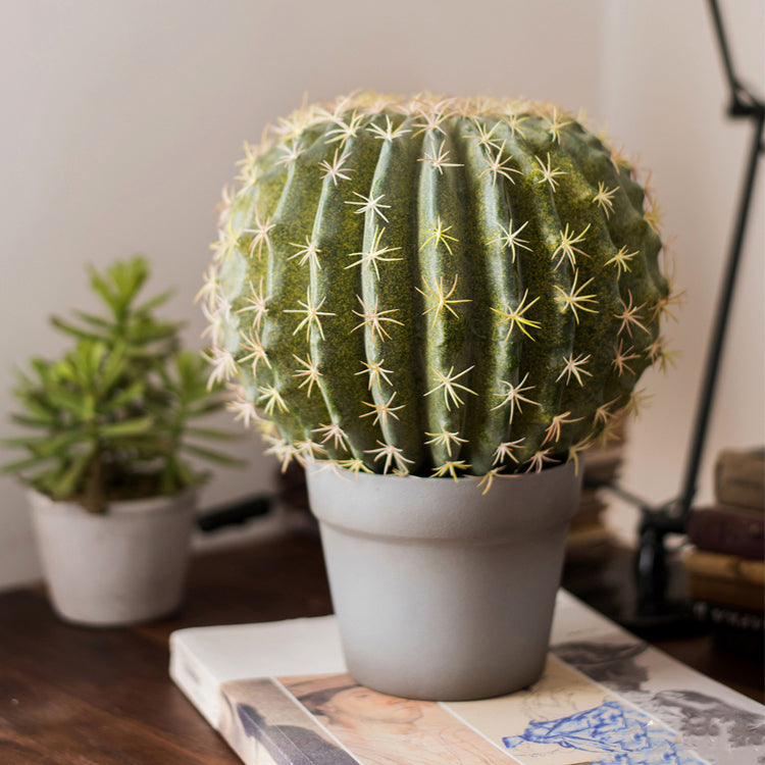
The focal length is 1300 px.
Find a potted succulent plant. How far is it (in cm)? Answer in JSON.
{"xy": [439, 358], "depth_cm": 72.0}
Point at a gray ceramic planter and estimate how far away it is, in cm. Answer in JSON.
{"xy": [444, 576], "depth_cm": 78.4}
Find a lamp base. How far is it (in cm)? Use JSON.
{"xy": [626, 596], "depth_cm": 105.8}
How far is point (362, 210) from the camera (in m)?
0.724
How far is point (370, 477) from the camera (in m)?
0.773
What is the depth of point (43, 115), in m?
1.103
